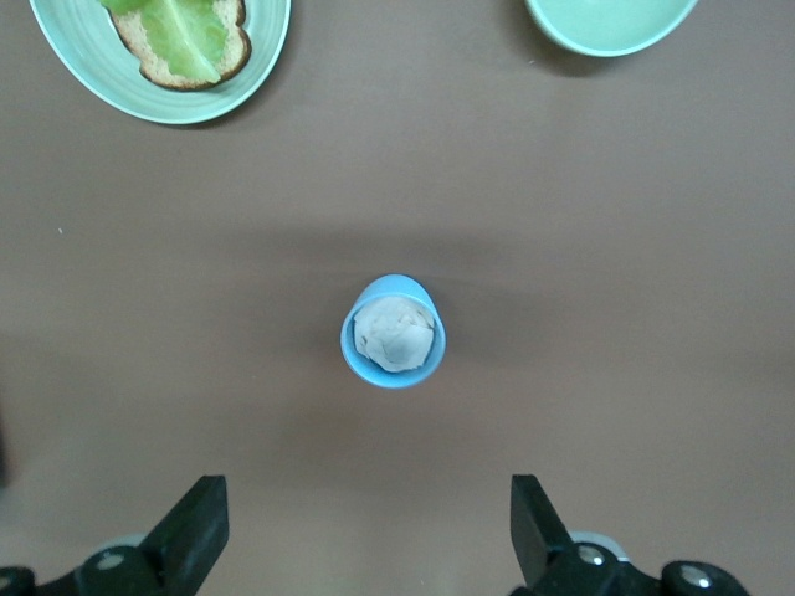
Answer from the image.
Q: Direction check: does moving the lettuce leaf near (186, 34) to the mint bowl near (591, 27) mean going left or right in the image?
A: right
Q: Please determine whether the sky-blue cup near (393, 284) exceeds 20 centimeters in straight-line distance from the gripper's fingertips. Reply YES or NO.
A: YES.
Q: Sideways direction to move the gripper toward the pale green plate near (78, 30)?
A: left
